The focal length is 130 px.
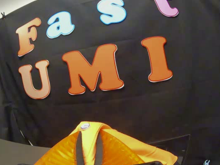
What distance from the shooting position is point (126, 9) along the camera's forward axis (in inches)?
32.73

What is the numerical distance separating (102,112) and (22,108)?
0.682 metres

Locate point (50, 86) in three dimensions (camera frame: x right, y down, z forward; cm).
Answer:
(-41.7, 3.9, 88.3)

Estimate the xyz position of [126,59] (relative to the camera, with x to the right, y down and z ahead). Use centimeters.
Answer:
(10.6, -16.7, 83.8)

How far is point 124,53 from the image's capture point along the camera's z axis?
838 mm

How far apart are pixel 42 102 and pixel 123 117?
59.0cm

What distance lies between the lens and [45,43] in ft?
2.885

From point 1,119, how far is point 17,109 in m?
0.193

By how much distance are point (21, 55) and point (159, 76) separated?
41.65 inches

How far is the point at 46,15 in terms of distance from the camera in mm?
876

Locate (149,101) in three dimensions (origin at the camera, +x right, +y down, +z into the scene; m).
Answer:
(0.256, 0.142, 0.829)

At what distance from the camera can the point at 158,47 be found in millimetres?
822

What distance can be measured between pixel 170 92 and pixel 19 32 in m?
1.315

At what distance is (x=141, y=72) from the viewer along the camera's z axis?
83.2cm

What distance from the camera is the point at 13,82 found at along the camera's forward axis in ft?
3.044

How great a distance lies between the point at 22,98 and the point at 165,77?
3.586 feet

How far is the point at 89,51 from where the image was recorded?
0.855 meters

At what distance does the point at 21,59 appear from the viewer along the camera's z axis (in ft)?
2.958
